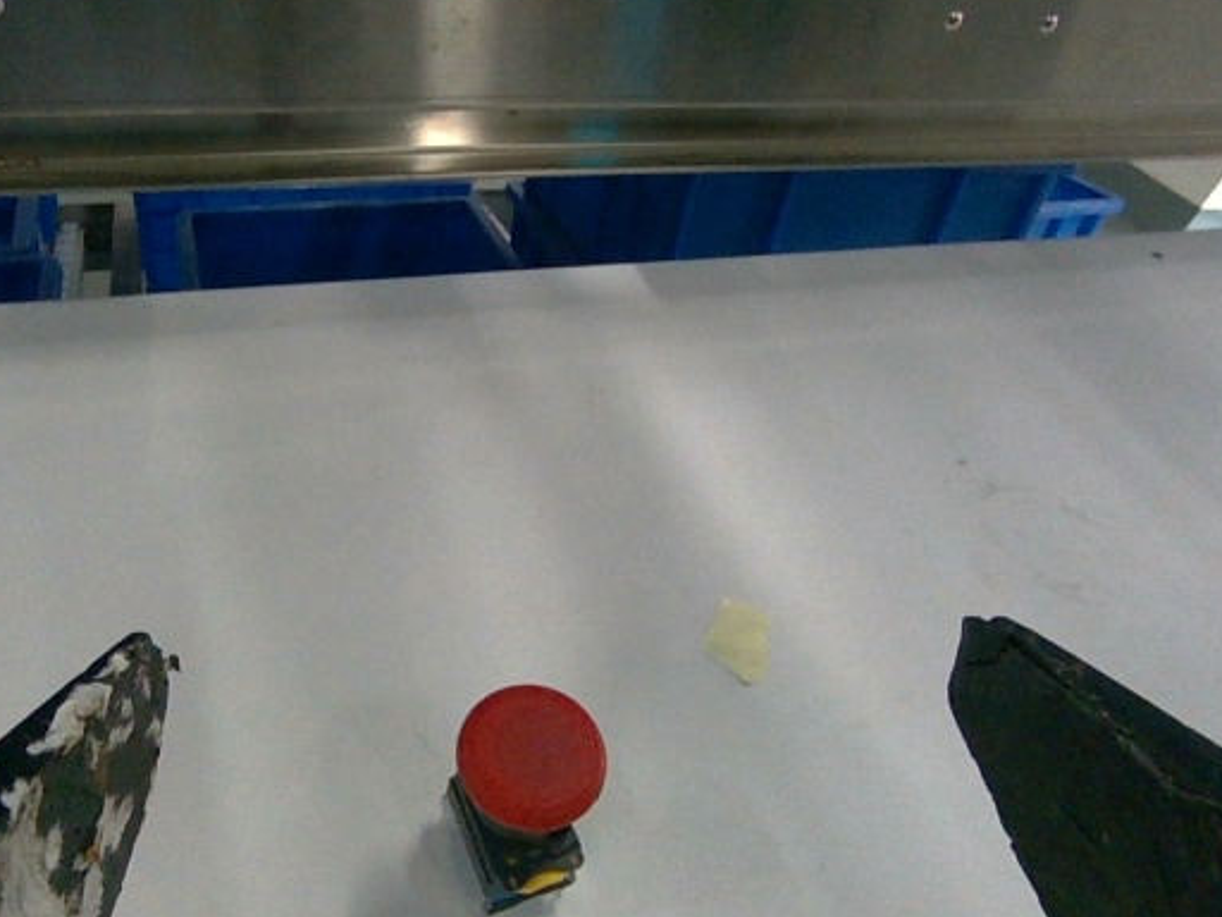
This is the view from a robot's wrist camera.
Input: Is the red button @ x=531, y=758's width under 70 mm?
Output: Yes
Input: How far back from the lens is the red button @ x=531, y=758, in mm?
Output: Roughly 241 mm
